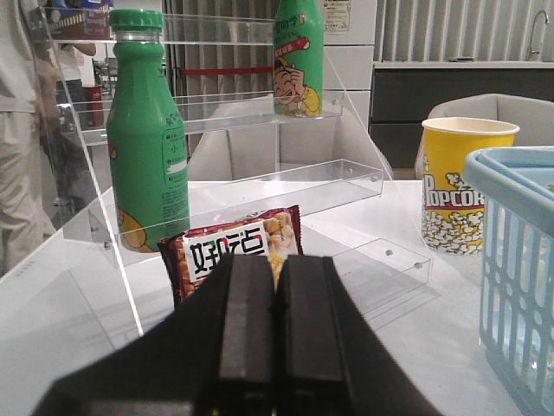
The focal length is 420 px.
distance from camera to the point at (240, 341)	3 inches
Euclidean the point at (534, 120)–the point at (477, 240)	24 inches
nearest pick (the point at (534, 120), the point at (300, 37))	The point at (300, 37)
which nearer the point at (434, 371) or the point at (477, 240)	The point at (434, 371)
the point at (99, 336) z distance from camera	17 inches
